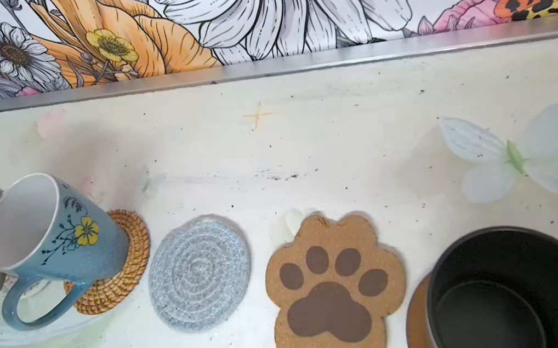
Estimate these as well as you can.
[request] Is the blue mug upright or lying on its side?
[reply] Upright
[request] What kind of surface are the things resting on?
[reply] A pale, off-white tabletop with faint floral decorations
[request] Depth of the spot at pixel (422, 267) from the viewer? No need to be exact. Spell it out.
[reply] twenty-nine centimetres
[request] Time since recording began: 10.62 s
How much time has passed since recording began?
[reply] 10.62 seconds have passed since recording began.
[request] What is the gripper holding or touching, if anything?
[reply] No gripper is visible, and nothing in view appears to be held.
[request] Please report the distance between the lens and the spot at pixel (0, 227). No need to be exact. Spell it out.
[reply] thirty-three centimetres
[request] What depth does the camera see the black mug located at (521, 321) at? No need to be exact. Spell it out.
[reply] twenty-five centimetres
